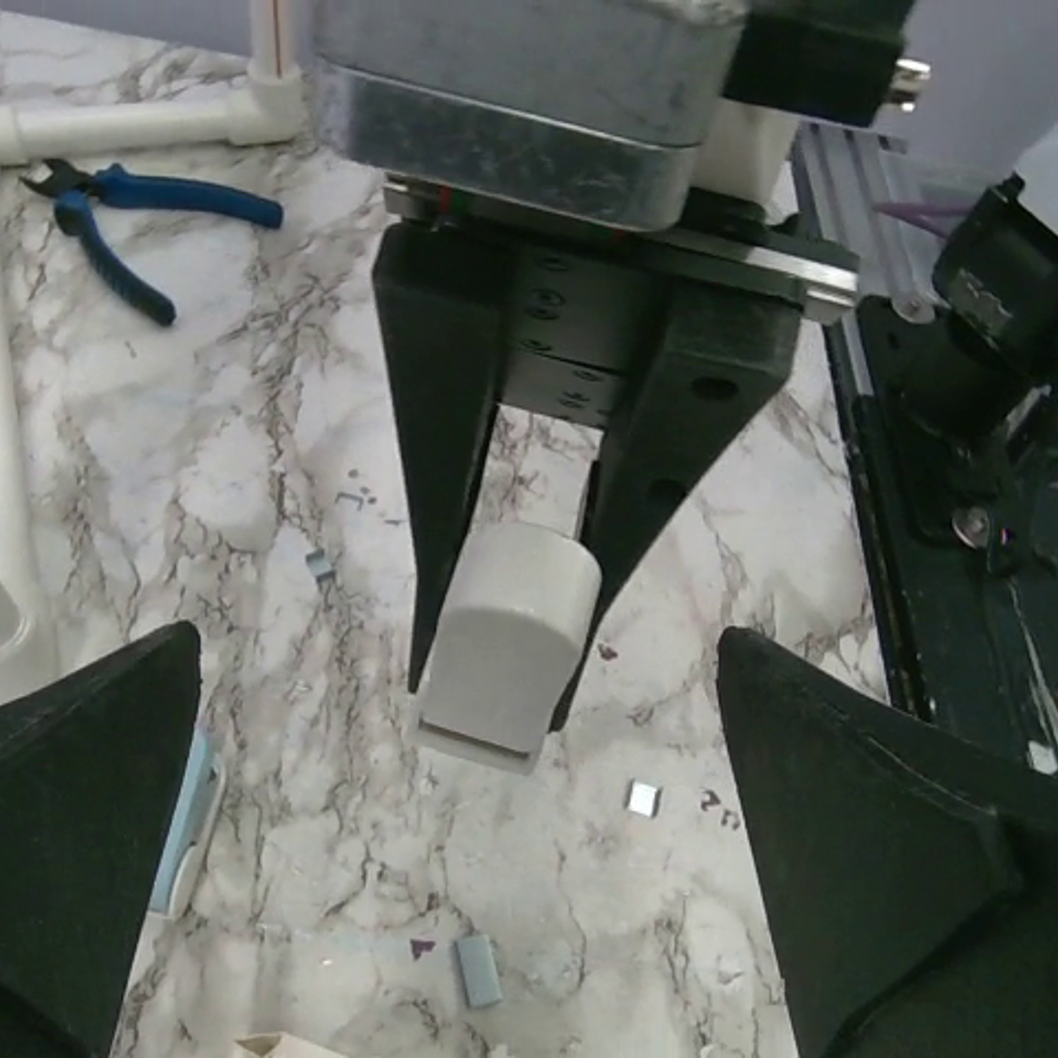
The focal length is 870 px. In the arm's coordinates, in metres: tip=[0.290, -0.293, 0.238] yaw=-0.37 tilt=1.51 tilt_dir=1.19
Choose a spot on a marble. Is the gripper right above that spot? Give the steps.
Marble: at (212, 450)
Spot straight below the gripper: (457, 649)
Error right in the picture ≈ -0.116 m
Error up in the picture ≈ 0.223 m
Picture right, in the arm's axes = (cos(yaw), sin(yaw)) = (cos(-0.37), sin(-0.37)) = (0.932, -0.362)
Picture up, in the arm's axes = (-sin(yaw), cos(yaw)) = (0.362, 0.932)
Move = error right × picture right + error up × picture up = -0.116 × (0.932, -0.362) + 0.223 × (0.362, 0.932) = (-0.027, 0.250) m
Target = tip + move = (0.290, -0.293) + (-0.027, 0.250) = (0.263, -0.043) m
Distance to move = √((-0.027)² + 0.250²) = 0.251 m
Lined up (within 0.02 m)? 0.251 ≥ 0.02, so no
